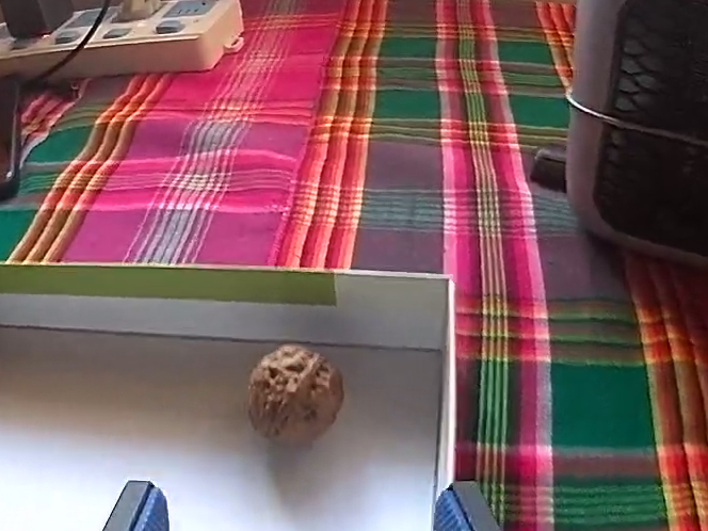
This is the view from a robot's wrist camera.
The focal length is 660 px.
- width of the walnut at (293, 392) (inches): 1
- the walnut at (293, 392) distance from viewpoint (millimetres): 189
